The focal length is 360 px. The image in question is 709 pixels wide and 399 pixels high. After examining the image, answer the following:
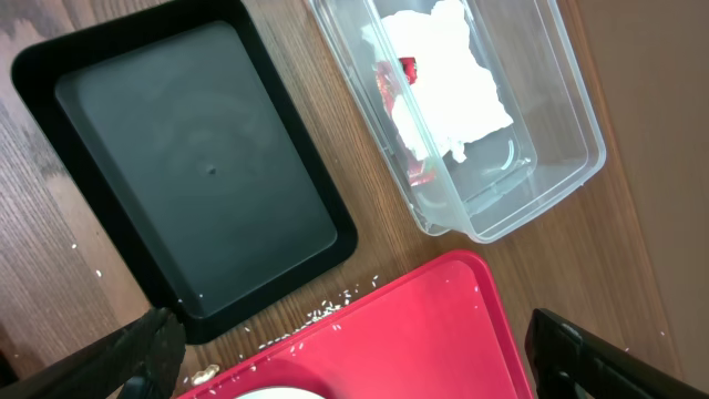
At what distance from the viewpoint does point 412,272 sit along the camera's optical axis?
412 millimetres

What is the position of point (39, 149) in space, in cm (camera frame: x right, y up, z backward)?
(-26.8, 4.4, -30.1)

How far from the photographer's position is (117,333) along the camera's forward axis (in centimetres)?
7.6

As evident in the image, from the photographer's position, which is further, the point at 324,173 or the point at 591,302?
the point at 591,302

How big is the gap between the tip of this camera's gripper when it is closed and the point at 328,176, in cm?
28.7

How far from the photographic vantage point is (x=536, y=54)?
378 millimetres

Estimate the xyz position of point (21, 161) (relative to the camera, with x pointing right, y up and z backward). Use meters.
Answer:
(-0.279, 0.033, -0.298)

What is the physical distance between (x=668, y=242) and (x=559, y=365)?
2.158 feet

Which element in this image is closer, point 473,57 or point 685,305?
point 473,57

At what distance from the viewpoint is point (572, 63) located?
0.356 m

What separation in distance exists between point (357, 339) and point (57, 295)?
0.926 ft

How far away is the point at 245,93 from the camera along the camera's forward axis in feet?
1.161

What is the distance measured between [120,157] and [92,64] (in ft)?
0.274

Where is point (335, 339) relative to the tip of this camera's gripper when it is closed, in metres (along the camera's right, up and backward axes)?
(-0.021, -0.115, -0.290)

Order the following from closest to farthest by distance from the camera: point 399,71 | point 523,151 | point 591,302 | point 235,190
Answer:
1. point 399,71
2. point 235,190
3. point 523,151
4. point 591,302

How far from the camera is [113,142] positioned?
0.319m

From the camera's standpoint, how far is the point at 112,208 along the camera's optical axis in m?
0.316

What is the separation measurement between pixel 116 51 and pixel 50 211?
0.150m

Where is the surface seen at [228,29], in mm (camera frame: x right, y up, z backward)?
(-123, 167, -348)

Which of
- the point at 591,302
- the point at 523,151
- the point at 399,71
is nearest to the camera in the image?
the point at 399,71

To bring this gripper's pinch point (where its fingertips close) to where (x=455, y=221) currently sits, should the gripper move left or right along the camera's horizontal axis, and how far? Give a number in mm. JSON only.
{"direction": "right", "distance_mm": 92}

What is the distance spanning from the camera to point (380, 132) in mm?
397

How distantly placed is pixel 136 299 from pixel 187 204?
9.7 cm

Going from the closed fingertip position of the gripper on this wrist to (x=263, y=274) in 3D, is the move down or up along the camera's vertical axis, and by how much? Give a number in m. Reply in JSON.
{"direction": "down", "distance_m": 0.040}

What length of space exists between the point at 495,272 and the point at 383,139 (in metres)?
0.222

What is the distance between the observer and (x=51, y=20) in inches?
11.84

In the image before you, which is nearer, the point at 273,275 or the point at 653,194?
the point at 273,275
